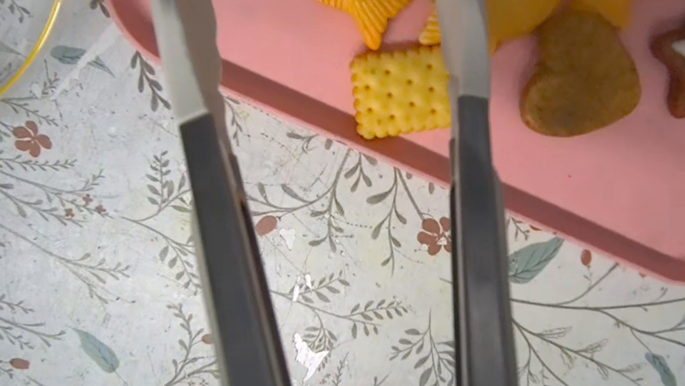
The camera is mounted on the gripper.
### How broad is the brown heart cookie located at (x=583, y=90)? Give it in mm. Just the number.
45

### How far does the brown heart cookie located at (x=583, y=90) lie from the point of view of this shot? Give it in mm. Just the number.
202

